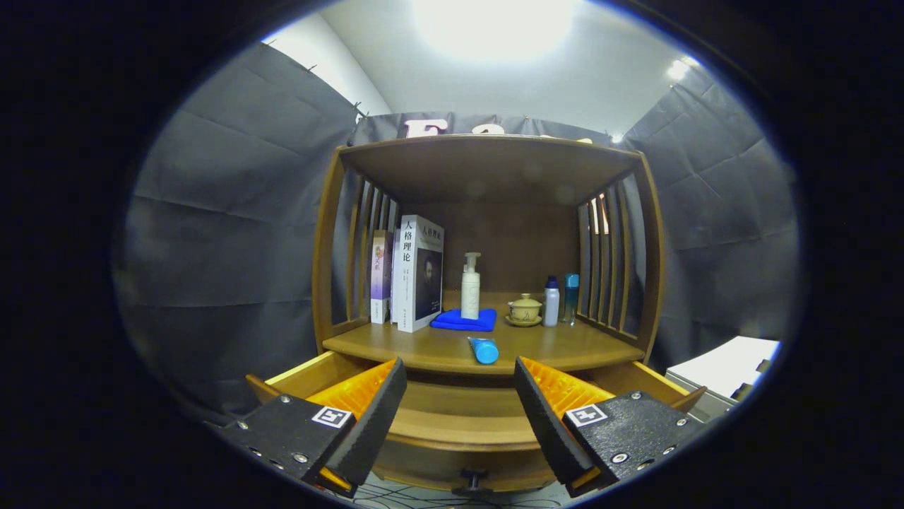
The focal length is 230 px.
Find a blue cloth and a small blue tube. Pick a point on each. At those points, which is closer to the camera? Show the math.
Blue cloth: pixel (450, 320), depth ≈ 49.1 cm
Small blue tube: pixel (484, 348), depth ≈ 29.2 cm
Depths: 29.2 < 49.1
Closer to the camera: small blue tube
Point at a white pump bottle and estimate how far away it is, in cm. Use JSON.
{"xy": [469, 276], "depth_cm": 53.8}
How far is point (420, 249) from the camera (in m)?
0.474
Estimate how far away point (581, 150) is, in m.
0.307
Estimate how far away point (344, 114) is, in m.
1.093
